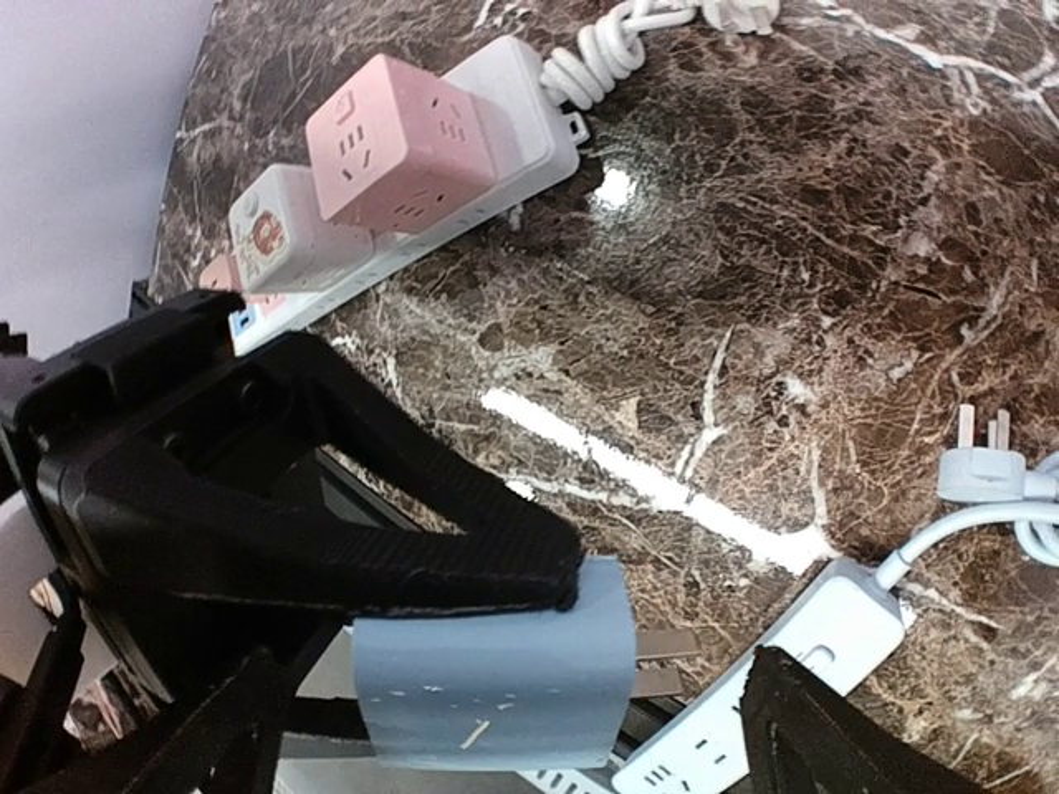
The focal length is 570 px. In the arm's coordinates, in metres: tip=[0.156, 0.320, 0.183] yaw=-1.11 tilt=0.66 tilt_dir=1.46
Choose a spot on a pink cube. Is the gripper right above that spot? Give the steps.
Pink cube: pixel (399, 149)
Spot straight below the gripper: (516, 686)
Gap right in the image ≈ -0.107 m
Gap up in the image ≈ 0.137 m
Image right, in the arm's axes = (cos(yaw), sin(yaw)) = (cos(-1.11), sin(-1.11)) = (0.445, -0.896)
Image up, in the arm's axes = (-sin(yaw), cos(yaw)) = (0.896, 0.445)
Move = gap right * image right + gap up * image up = -0.107 * (0.445, -0.896) + 0.137 * (0.896, 0.445) = (0.075, 0.157) m
Target = tip + move = (0.156, 0.320) + (0.075, 0.157) = (0.231, 0.477) m
Length of the move = sqrt(0.075^2 + 0.157^2) = 0.174 m
Lined up (within 0.02 m)? 0.174 >= 0.02, so no
